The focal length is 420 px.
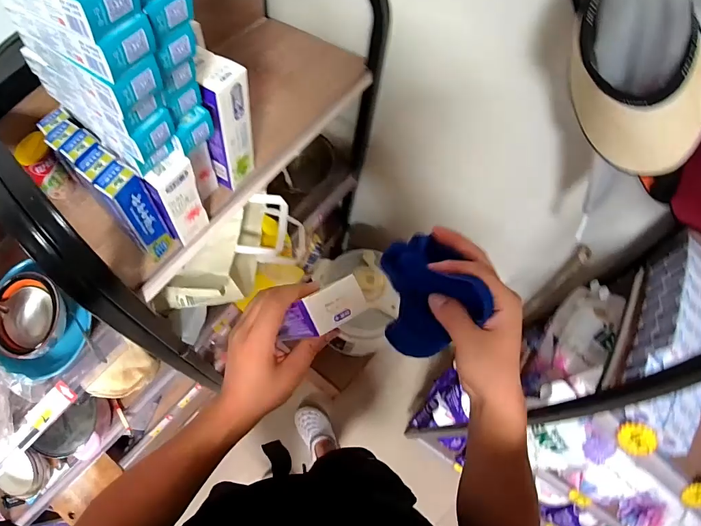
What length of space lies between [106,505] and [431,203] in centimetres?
108.2

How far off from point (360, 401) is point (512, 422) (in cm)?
128.3

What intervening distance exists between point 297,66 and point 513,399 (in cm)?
72.3

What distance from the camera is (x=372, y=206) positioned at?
4.325ft

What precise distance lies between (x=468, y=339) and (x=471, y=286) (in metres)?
0.05

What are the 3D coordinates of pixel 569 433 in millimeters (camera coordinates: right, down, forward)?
(471, 353, 730)

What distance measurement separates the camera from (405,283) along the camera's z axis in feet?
1.15

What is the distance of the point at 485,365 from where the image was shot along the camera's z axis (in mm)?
342

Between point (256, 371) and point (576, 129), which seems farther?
point (576, 129)

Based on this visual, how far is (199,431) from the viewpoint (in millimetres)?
361

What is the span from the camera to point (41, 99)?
0.47m

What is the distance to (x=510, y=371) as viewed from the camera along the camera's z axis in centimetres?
34.3

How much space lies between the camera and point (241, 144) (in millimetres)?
571

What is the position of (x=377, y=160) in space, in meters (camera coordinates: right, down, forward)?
(0.079, -0.271, 1.103)

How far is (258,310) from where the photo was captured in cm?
37.4

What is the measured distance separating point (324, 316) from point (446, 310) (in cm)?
10.2

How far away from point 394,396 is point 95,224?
4.186 feet

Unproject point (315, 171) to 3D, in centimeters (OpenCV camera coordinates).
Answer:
(-9.5, -25.2, 113.3)

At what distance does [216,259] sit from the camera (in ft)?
2.31
